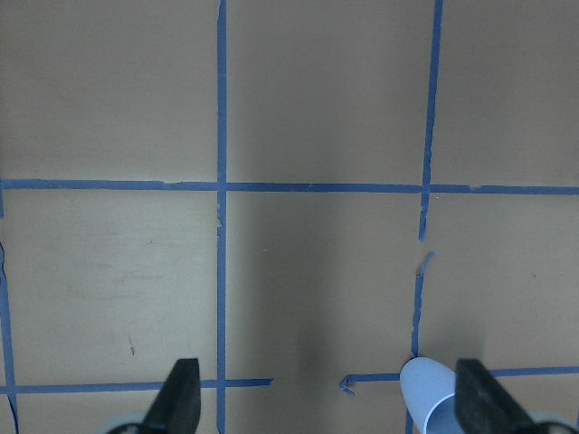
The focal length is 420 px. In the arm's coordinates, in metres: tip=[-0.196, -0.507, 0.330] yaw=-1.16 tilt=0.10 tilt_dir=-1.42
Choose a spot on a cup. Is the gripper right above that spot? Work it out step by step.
Cup: pixel (427, 382)
Going straight down, the gripper lands at: (274, 230)
Error right in the image ≈ 0.165 m
Error up in the image ≈ -0.165 m
Image right, in the arm's axes = (cos(yaw), sin(yaw)) = (cos(-1.16), sin(-1.16)) = (0.399, -0.917)
Image up, in the arm's axes = (-sin(yaw), cos(yaw)) = (0.917, 0.399)
Move = error right * image right + error up * image up = 0.165 * (0.399, -0.917) + (-0.165) * (0.917, 0.399) = (-0.085, -0.217) m
Target = tip + move = (-0.196, -0.507) + (-0.085, -0.217) = (-0.281, -0.724) m
Distance to move = sqrt((-0.085)^2 + (-0.217)^2) = 0.233 m
Lined up (within 0.02 m)? 0.233 >= 0.02, so no
